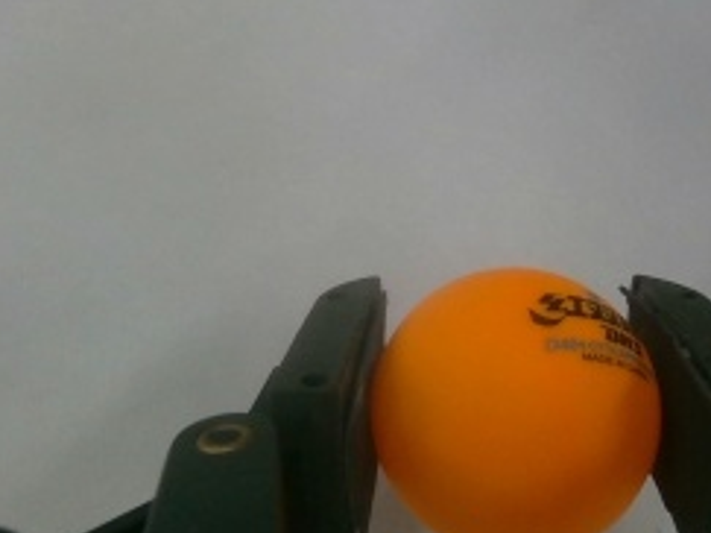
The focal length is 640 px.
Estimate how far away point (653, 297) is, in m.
0.084
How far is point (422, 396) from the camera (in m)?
0.072
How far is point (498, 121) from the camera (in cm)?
17.3
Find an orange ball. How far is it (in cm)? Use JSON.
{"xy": [516, 396], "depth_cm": 6.8}
